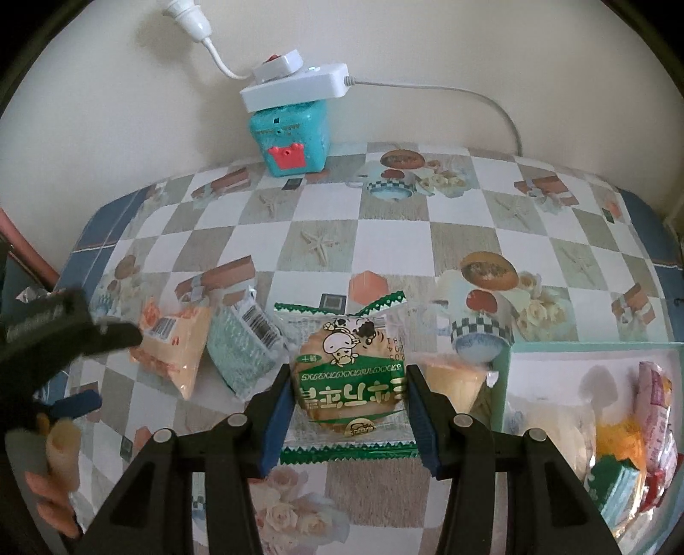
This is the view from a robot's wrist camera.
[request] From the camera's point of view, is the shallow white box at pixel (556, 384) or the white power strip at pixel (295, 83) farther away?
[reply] the white power strip
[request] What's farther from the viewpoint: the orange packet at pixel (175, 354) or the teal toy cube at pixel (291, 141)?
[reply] the teal toy cube
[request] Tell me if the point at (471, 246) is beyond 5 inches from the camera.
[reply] yes
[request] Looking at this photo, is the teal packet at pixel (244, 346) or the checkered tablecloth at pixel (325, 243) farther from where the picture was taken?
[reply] the checkered tablecloth
